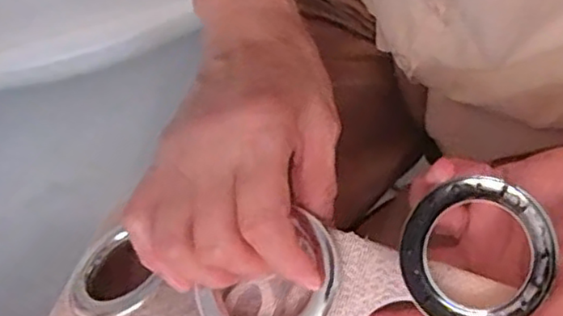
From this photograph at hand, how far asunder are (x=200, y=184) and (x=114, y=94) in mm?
723

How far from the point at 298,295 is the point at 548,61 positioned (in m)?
0.19

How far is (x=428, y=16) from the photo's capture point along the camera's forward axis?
34.2 cm

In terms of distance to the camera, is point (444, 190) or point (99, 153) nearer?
point (444, 190)

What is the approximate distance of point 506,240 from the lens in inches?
11.37

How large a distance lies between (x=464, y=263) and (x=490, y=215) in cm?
2.6

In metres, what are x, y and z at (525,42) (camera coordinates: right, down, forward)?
(0.126, -0.060, 0.319)

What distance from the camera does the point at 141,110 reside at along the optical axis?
967 millimetres

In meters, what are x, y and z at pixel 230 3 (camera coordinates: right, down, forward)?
(-0.022, -0.071, 0.303)

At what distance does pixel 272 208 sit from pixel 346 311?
0.06m

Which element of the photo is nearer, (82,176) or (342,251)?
(342,251)

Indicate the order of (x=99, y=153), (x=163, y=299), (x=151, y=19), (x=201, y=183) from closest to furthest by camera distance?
(x=201, y=183), (x=163, y=299), (x=151, y=19), (x=99, y=153)

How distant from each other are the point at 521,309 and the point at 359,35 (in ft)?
0.77

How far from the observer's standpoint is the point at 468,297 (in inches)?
10.34

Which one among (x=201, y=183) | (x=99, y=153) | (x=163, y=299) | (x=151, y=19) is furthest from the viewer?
(x=99, y=153)

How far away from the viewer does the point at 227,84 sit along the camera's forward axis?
273mm

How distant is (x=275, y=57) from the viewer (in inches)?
11.11

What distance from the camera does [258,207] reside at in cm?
24.6

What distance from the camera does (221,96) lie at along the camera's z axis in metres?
0.27

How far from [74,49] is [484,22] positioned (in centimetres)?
65.4

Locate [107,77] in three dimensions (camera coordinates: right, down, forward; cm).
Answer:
(-23.1, -11.1, 93.3)

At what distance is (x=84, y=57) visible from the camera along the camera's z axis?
0.86 meters

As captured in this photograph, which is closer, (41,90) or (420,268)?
(420,268)
